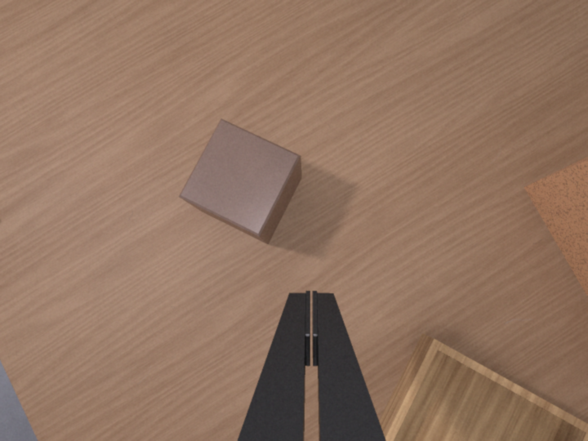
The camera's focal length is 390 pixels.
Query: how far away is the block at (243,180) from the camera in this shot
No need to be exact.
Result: 19 cm.
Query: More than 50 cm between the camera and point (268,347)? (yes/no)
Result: No.
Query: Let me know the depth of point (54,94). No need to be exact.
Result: 25 cm.
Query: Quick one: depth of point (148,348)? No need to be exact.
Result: 22 cm.
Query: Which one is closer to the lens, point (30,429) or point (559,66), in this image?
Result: Point (559,66).
